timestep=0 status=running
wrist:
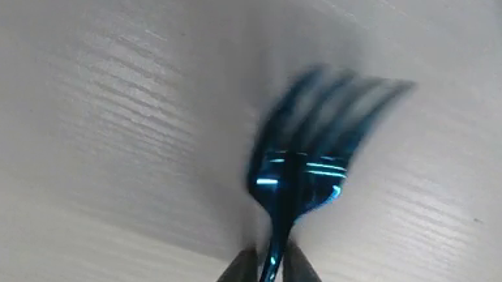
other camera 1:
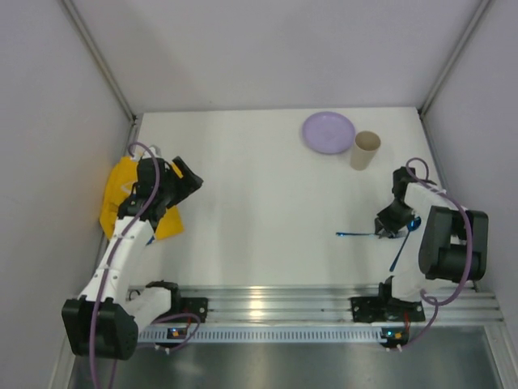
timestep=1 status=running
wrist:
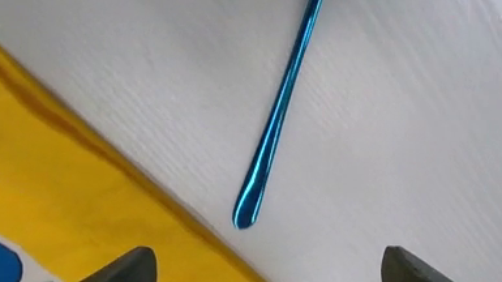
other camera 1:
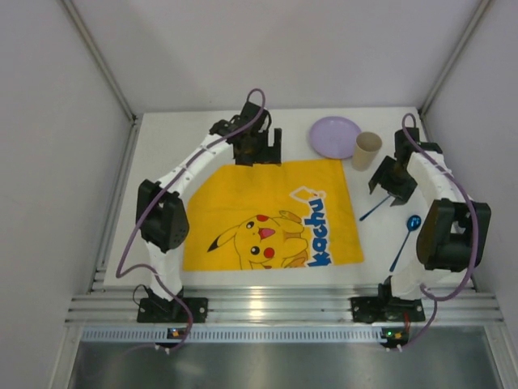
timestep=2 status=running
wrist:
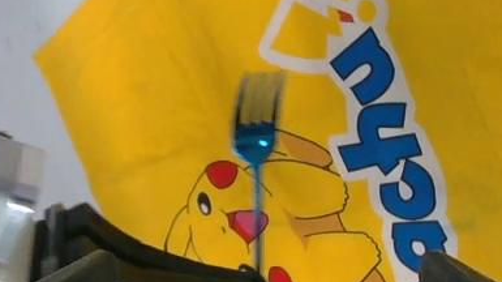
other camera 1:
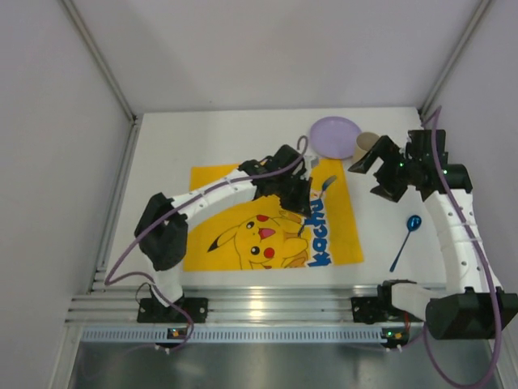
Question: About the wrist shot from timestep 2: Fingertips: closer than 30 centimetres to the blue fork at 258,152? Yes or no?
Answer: Yes.

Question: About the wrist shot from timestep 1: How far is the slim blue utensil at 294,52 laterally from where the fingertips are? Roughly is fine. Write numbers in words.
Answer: Right one centimetre.

